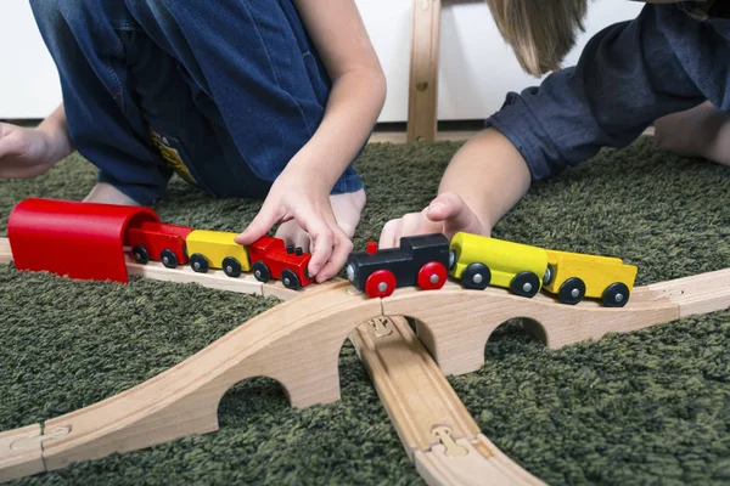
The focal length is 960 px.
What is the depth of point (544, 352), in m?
0.681
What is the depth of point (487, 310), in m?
0.664
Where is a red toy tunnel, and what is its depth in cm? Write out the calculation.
Location: (73, 237)
Endpoints: (7, 236), (158, 221)
Apparent size = √((158 − 7)² + (236 − 221)²) = 152 px
Real size ≈ 13.0 cm
Depth = focal length × real size / apparent size = 960 × 13.0 / 152 = 82.1 cm
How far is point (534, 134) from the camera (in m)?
0.984
